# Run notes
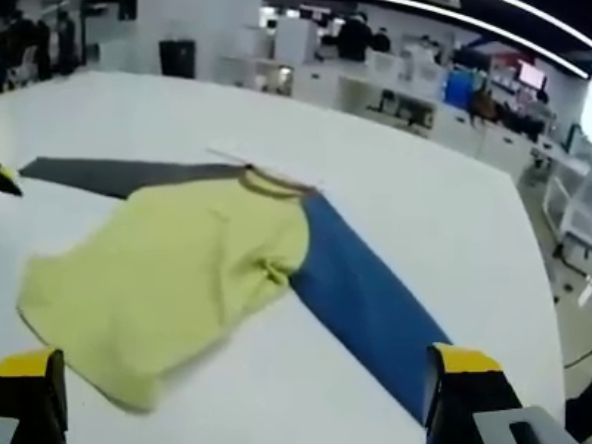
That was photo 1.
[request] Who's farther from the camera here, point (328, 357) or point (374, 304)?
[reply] Point (374, 304).
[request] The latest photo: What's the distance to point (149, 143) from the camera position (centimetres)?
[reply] About 62.0 centimetres.
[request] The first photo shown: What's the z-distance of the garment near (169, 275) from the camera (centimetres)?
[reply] About 31.8 centimetres.
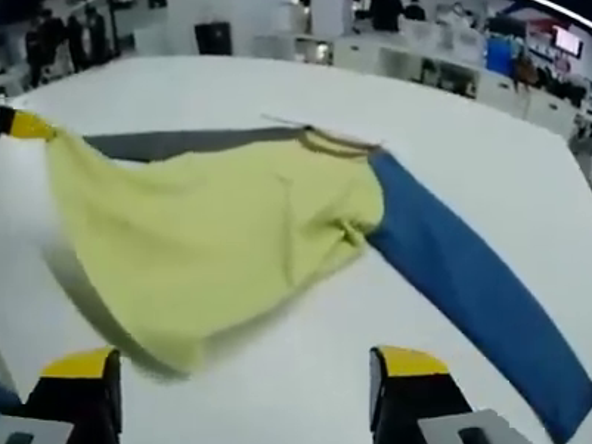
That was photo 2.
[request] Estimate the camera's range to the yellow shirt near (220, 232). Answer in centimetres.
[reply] About 31.1 centimetres.
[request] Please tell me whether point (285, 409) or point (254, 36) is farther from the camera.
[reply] Point (254, 36).
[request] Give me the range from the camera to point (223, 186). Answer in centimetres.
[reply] About 38.0 centimetres.
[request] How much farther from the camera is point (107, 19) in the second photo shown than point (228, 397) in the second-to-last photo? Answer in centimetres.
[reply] 354.1 centimetres.
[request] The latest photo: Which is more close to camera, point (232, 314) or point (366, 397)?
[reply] Point (366, 397).
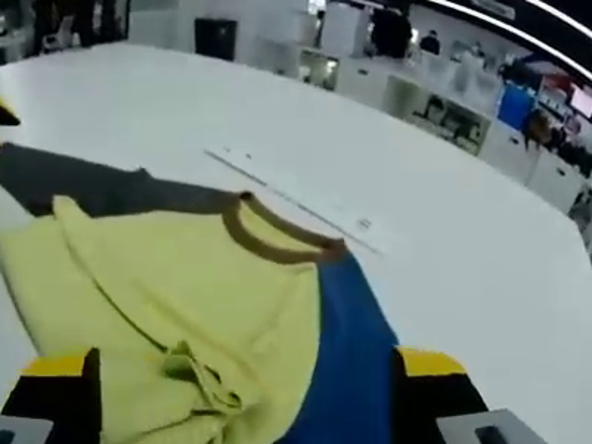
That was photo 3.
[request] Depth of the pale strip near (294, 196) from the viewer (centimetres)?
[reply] About 39.2 centimetres.
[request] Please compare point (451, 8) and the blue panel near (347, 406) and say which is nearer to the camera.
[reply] The blue panel near (347, 406).
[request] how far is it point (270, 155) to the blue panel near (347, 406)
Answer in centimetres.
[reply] About 37.6 centimetres.
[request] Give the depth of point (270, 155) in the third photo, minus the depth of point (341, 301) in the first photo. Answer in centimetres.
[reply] 14.5 centimetres.
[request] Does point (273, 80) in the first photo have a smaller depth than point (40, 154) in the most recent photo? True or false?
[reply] False.
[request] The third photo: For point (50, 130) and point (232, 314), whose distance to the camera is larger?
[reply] Point (50, 130).
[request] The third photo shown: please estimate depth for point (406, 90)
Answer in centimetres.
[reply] About 244.6 centimetres.
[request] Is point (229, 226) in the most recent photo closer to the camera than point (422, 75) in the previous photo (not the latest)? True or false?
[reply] True.
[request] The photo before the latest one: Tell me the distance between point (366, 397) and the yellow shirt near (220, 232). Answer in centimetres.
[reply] About 20.9 centimetres.
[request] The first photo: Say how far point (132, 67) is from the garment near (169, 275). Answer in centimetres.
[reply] About 223.4 centimetres.
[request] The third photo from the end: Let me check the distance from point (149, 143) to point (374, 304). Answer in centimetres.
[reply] About 56.3 centimetres.
